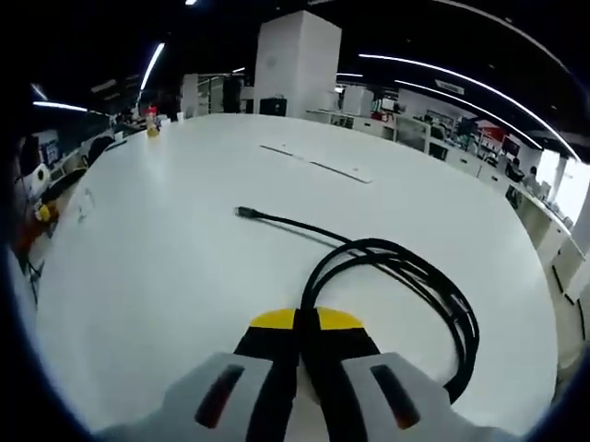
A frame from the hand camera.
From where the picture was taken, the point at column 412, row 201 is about 12in away.
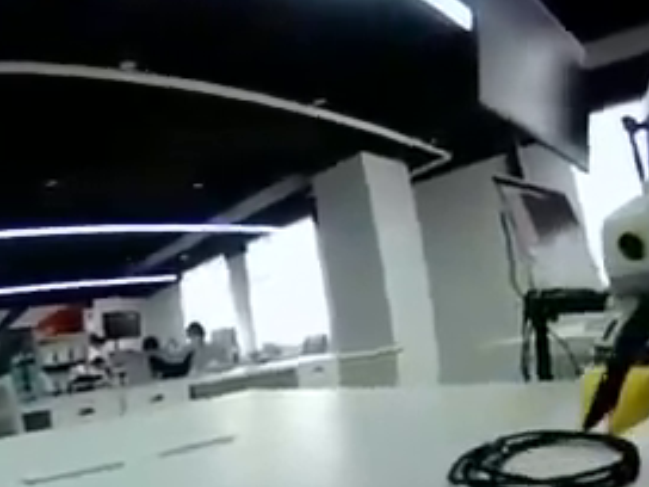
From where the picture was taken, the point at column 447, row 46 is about 148in away.
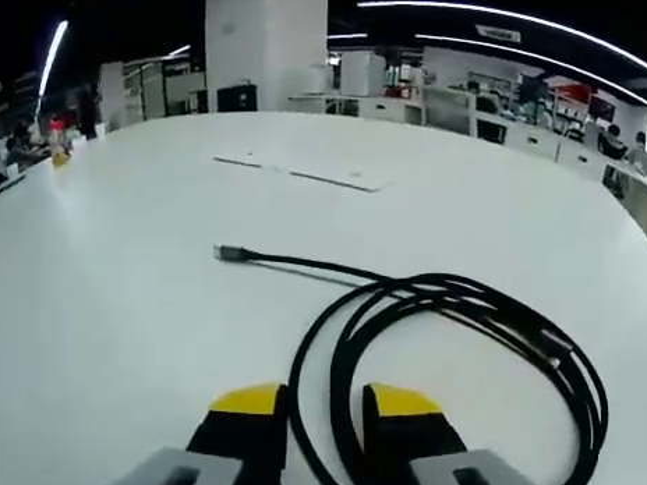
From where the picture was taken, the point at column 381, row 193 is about 14in away.
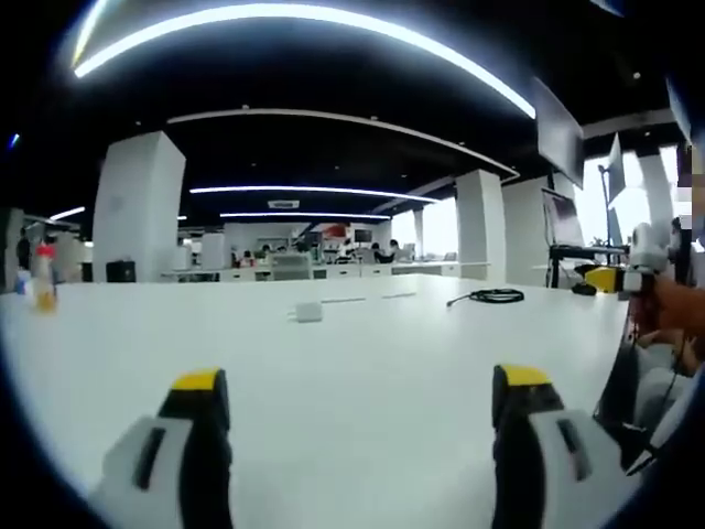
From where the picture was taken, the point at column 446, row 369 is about 8in away.
